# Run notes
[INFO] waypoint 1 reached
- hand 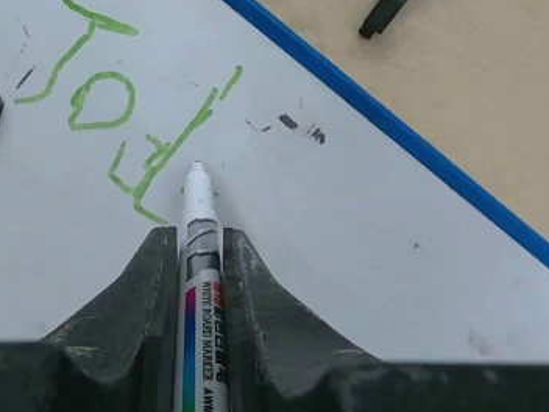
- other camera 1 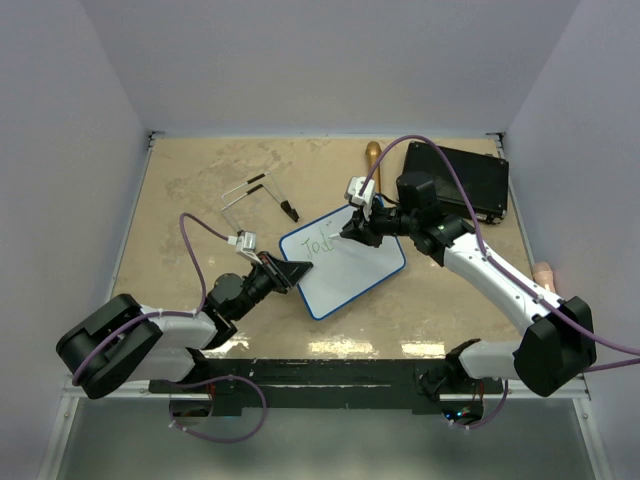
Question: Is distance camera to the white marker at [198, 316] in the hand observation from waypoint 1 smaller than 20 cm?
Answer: yes

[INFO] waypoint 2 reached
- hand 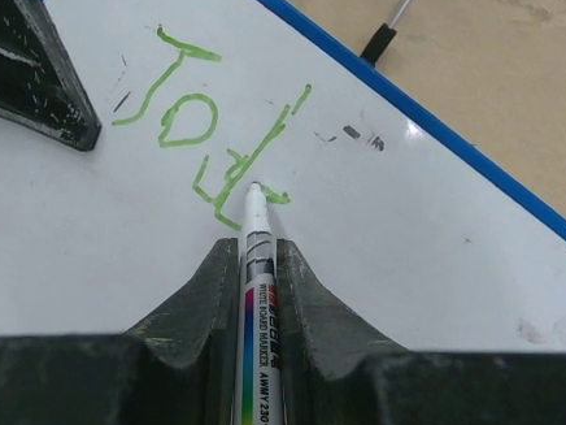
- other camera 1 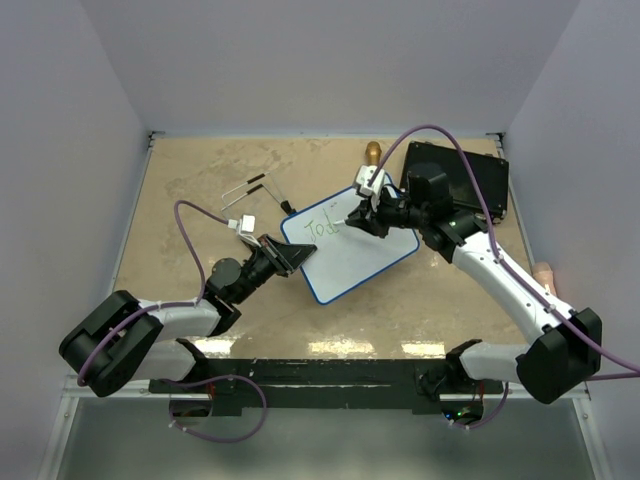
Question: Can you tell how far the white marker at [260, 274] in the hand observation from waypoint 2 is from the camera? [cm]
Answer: 13.6 cm

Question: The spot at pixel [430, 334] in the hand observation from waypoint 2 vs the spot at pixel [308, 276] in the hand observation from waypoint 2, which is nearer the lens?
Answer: the spot at pixel [308, 276] in the hand observation from waypoint 2

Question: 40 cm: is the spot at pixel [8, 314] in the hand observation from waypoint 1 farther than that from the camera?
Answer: no

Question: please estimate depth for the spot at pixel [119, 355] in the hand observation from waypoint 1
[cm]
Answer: 7.4 cm

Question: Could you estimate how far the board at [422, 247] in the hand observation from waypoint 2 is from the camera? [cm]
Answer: 19.0 cm

